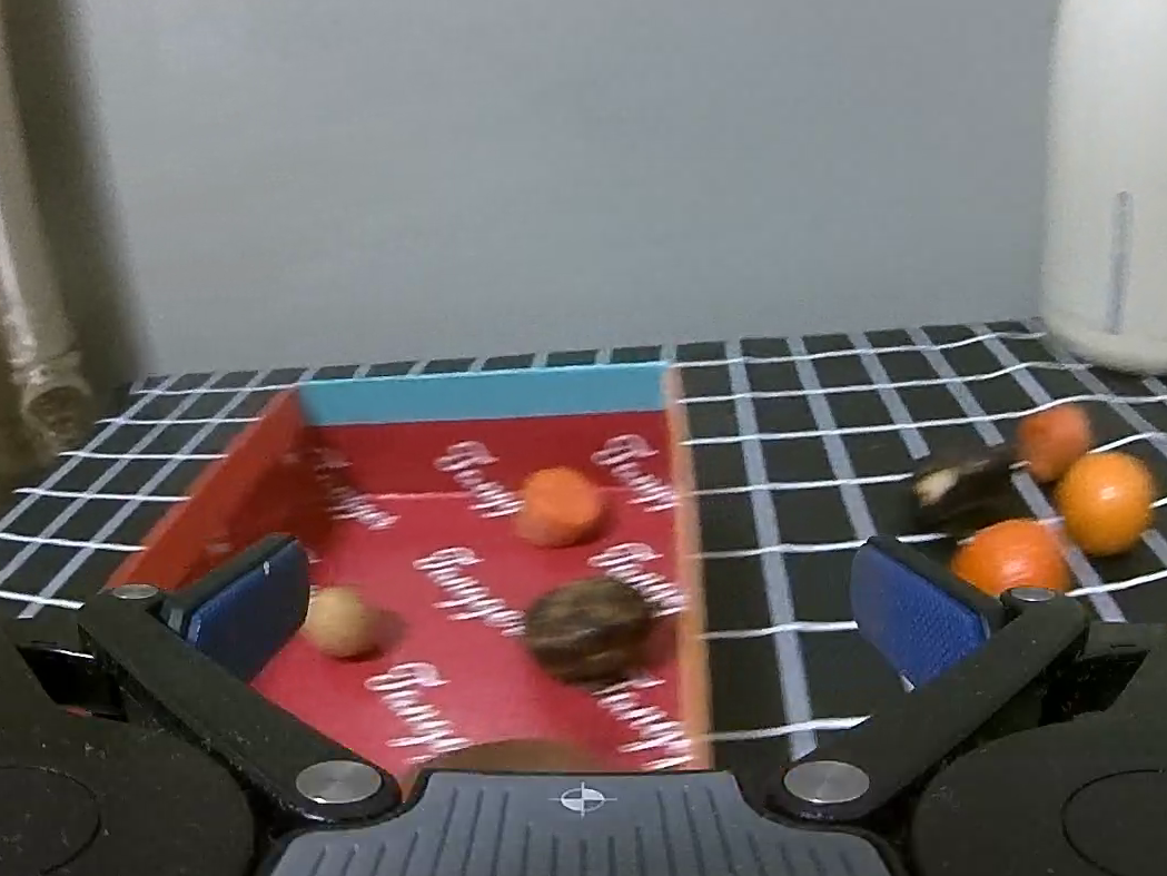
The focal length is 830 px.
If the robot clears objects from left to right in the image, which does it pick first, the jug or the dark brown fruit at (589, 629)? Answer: the dark brown fruit
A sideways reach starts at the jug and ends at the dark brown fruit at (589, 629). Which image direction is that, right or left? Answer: left
